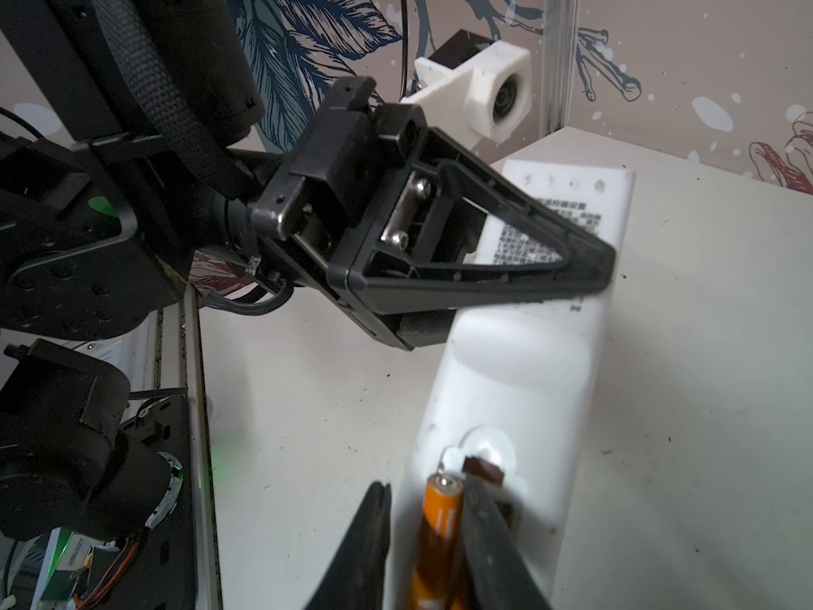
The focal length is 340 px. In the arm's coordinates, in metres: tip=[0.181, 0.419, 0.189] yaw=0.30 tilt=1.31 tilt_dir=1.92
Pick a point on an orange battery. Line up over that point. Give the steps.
Orange battery: pixel (439, 515)
Spot straight below the gripper: (423, 494)
Gap right in the image ≈ 0.005 m
Gap up in the image ≈ -0.006 m
Image right, in the arm's axes = (cos(yaw), sin(yaw)) = (cos(0.30), sin(0.30)) = (0.955, 0.296)
Image up, in the arm's axes = (-sin(yaw), cos(yaw)) = (-0.296, 0.955)
Move = gap right × image right + gap up × image up = 0.005 × (0.955, 0.296) + (-0.006) × (-0.296, 0.955) = (0.007, -0.004) m
Goal = tip + move = (0.181, 0.419) + (0.007, -0.004) = (0.188, 0.415) m
Length of the move = √(0.007² + (-0.004)²) = 0.008 m
Already lined up (within 0.02 m)? 0.008 < 0.02, so yes
